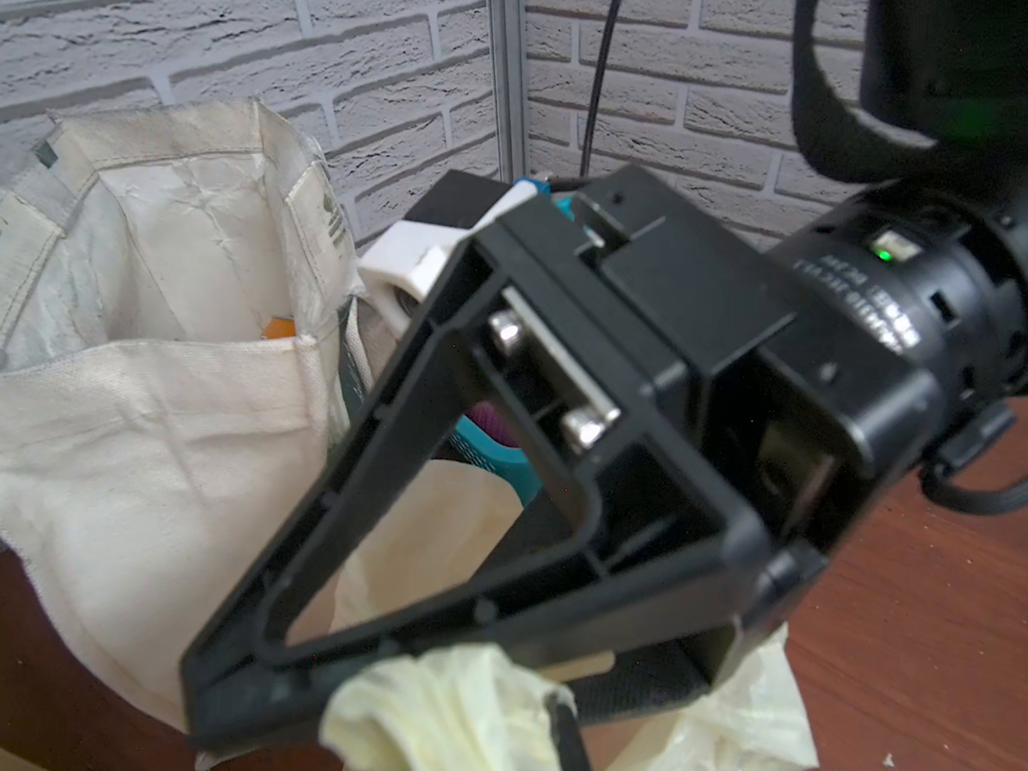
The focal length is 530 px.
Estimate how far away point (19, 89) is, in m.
0.36
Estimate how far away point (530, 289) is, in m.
0.09
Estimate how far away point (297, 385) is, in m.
0.19
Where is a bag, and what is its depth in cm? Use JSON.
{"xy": [81, 395], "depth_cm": 17.4}
